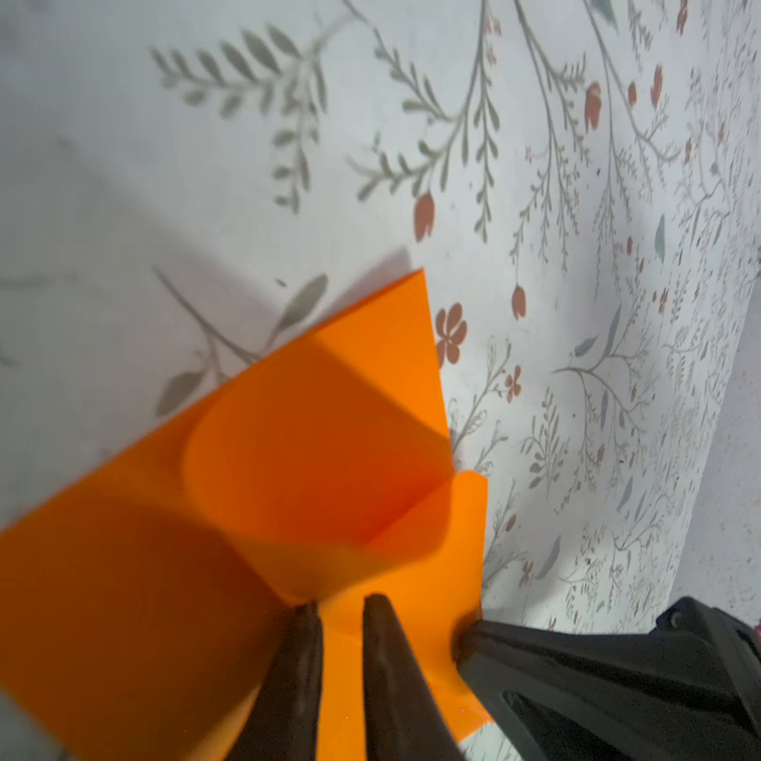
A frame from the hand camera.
Counting only the direction the gripper points, the orange paper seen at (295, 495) is ahead of the jaw tips by 5 millimeters.
To line up on the orange paper, the camera view shows the gripper should go up.
